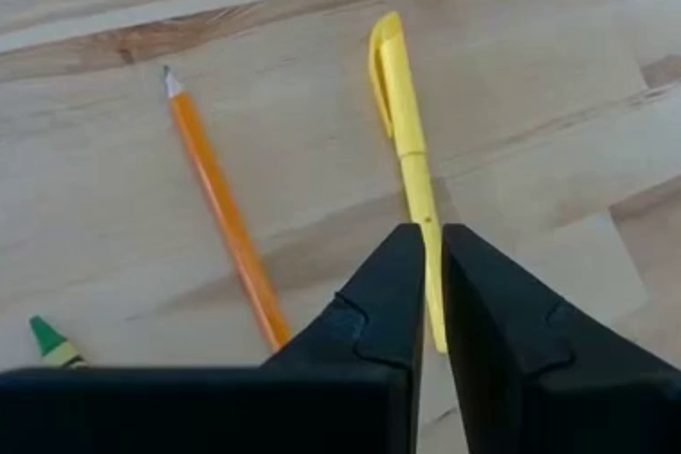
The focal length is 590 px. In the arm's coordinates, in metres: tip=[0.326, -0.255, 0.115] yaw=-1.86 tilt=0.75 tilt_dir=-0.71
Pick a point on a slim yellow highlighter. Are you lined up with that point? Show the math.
Slim yellow highlighter: pixel (404, 148)
Going straight down, the gripper lands at: (302, 298)
Offset right in the picture: about 0.039 m
Offset up in the picture: about 0.059 m
Picture right, in the arm's axes = (cos(yaw), sin(yaw)) = (cos(-1.86), sin(-1.86)) = (-0.285, -0.958)
Picture up, in the arm's axes = (-sin(yaw), cos(yaw)) = (0.958, -0.285)
Move = offset right * picture right + offset up * picture up = 0.039 * (-0.285, -0.958) + 0.059 * (0.958, -0.285) = (0.045, -0.054) m
New position = tip + move = (0.326, -0.255) + (0.045, -0.054) = (0.371, -0.309) m
Distance to move = sqrt(0.045^2 + (-0.054)^2) = 0.070 m
Lined up (within 0.02 m)? 0.070 >= 0.02, so no
